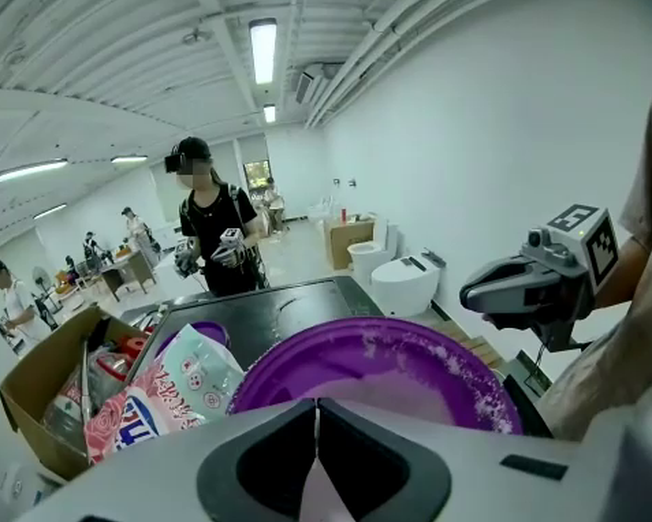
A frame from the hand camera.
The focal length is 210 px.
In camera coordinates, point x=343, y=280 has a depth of 0.5 metres.
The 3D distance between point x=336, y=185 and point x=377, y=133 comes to 1.9 metres.
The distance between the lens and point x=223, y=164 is 4.5 metres.
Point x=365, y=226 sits 2.7 metres from the camera.
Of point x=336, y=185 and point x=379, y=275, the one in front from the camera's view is point x=379, y=275.
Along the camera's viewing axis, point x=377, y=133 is 2.5 metres out.
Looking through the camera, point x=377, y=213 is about 3.0 metres away.
